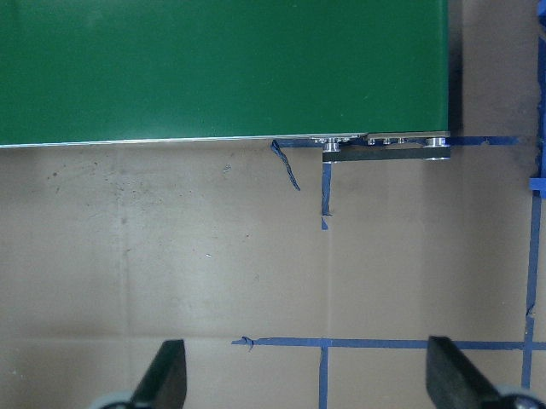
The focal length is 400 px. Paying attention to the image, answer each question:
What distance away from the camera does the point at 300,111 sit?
391mm

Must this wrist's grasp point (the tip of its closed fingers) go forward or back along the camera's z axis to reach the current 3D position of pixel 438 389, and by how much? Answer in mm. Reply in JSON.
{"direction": "back", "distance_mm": 25}

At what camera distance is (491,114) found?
1.463ft

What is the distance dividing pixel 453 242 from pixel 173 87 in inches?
13.93

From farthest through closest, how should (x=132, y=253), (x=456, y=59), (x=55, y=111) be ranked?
(x=132, y=253) → (x=456, y=59) → (x=55, y=111)

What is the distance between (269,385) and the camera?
0.488 m

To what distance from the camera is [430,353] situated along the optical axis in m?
0.141

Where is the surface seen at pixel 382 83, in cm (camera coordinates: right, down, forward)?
(10.5, -11.8, 38.5)

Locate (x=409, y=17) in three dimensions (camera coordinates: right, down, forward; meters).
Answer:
(0.129, -0.180, 0.380)

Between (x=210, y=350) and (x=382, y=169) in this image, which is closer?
(x=382, y=169)

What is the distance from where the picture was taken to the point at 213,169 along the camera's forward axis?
0.471 metres

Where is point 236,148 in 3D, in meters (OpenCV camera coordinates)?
(-0.045, -0.066, 0.467)

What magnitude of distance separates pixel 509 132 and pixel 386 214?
0.165 meters

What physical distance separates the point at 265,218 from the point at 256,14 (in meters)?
0.220

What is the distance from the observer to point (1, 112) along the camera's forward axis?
0.410 meters

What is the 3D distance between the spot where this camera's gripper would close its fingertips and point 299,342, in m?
0.340

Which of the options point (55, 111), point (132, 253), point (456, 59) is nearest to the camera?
point (55, 111)

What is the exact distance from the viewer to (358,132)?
387 mm

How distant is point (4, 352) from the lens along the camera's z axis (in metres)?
0.507

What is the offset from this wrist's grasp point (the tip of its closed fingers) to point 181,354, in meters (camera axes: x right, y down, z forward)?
(-0.045, -0.004, -0.018)

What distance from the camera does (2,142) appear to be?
1.351 ft

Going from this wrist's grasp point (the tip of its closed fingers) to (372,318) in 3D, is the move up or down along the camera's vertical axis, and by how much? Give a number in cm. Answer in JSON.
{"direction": "down", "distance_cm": 7.8}

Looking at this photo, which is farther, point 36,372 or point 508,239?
point 36,372

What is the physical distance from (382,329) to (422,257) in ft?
0.321

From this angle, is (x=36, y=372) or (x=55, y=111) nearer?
(x=55, y=111)

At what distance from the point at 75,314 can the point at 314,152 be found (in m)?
0.358

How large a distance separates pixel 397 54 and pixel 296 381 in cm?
38.8
